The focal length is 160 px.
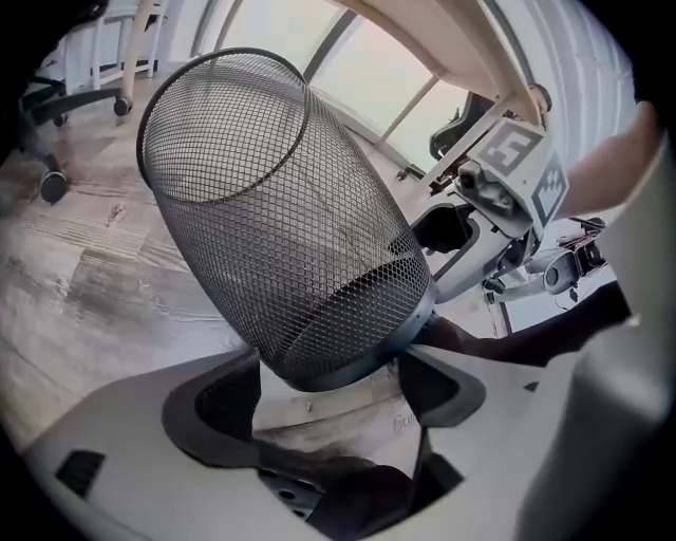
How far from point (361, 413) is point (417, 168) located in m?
1.491

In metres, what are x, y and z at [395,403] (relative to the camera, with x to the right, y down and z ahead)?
(0.130, 0.276, 0.264)

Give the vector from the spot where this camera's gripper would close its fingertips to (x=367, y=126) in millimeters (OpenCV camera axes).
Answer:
(238, -1119, 803)

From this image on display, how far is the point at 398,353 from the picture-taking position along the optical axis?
9.6 centimetres

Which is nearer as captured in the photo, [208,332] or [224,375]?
[224,375]

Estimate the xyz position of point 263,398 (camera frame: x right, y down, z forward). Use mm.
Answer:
(-91, 166, 164)

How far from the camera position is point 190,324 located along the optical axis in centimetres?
15.4

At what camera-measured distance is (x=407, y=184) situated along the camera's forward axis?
97.3 centimetres

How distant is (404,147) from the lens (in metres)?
1.242

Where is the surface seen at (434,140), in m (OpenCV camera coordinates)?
(0.650, -0.848, 0.746)

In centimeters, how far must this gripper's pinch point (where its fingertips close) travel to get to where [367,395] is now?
22.7

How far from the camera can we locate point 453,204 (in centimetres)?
14.9

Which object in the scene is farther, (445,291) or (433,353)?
(445,291)

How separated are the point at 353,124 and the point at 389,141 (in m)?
0.389

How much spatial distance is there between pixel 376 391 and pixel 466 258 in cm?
28.4

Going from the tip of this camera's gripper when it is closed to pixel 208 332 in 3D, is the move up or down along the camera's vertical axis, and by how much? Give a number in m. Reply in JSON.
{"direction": "down", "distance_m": 0.024}

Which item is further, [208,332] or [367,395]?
[367,395]

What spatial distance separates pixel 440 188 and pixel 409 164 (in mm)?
371

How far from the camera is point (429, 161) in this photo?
4.353 feet

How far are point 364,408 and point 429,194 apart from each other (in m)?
1.309

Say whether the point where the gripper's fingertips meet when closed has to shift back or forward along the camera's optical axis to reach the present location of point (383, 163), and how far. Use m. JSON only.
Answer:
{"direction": "forward", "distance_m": 0.804}

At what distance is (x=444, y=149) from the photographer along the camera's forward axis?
72.1cm

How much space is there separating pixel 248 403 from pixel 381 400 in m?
0.291

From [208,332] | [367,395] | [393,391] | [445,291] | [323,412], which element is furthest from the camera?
[393,391]

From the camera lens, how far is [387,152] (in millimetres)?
1038

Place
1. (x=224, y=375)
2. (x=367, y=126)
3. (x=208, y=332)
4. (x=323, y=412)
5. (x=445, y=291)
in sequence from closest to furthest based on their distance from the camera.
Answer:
(x=224, y=375) → (x=445, y=291) → (x=208, y=332) → (x=323, y=412) → (x=367, y=126)

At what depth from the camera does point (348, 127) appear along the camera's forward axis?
34.65 inches
